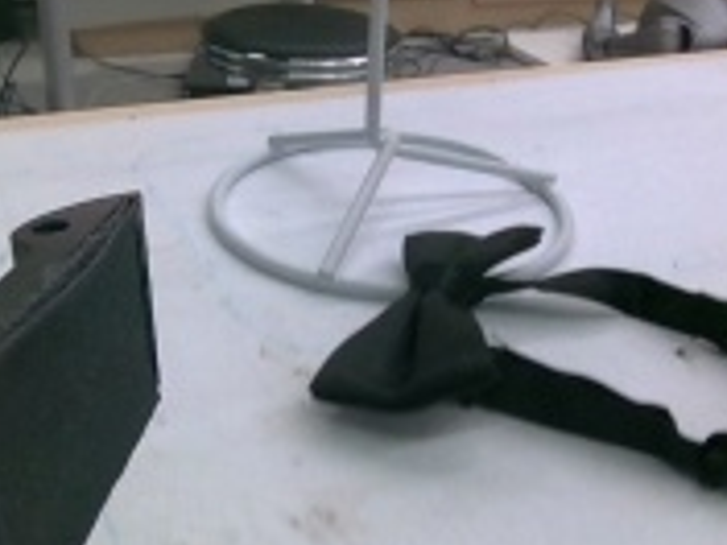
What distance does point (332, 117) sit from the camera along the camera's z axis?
1.442 feet

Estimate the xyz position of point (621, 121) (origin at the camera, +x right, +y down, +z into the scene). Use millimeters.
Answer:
(134, -78, 454)

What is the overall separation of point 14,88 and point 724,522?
2360 mm

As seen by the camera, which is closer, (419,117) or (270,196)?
(270,196)

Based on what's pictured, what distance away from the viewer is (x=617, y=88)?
0.506 meters

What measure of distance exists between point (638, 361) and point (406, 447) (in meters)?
0.083

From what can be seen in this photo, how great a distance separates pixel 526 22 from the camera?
10.133ft

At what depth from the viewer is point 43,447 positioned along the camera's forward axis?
7.5 centimetres

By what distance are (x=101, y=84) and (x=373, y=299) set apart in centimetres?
188.7

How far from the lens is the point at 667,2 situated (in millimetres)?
2850

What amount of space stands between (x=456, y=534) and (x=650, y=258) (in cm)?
16.0

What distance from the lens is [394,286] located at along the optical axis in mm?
293

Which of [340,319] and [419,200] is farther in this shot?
[419,200]

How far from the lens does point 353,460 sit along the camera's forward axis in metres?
0.228

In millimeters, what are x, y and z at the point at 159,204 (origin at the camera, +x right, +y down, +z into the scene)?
(-77, -26, 345)

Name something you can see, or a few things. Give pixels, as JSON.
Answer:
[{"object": "bow tie", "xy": [563, 361]}]

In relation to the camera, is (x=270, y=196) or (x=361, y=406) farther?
(x=270, y=196)

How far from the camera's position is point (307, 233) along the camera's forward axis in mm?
332
